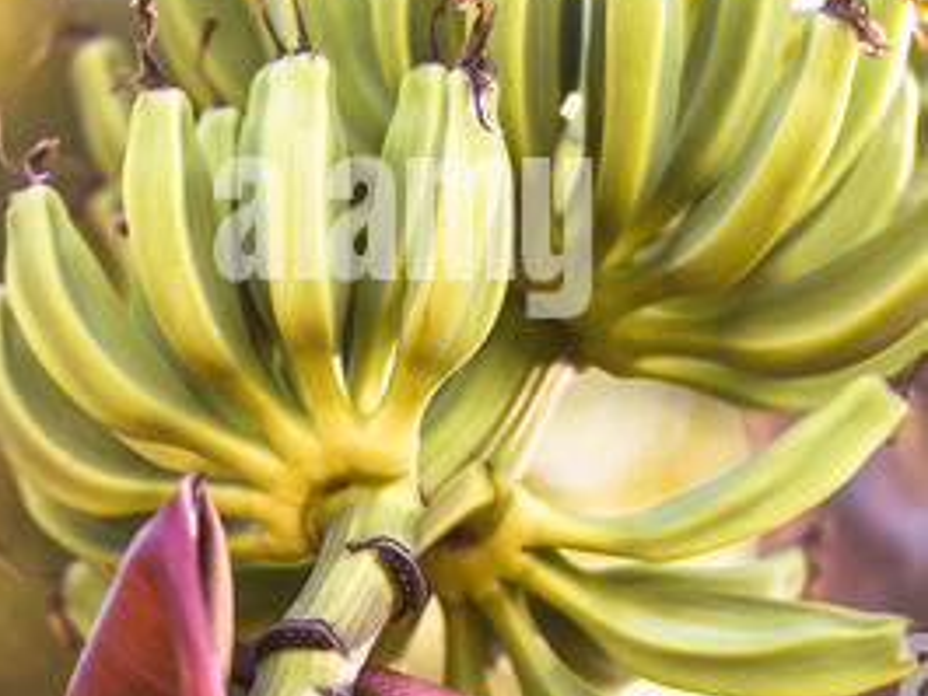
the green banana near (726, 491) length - 141mm
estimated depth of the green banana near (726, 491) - 943mm
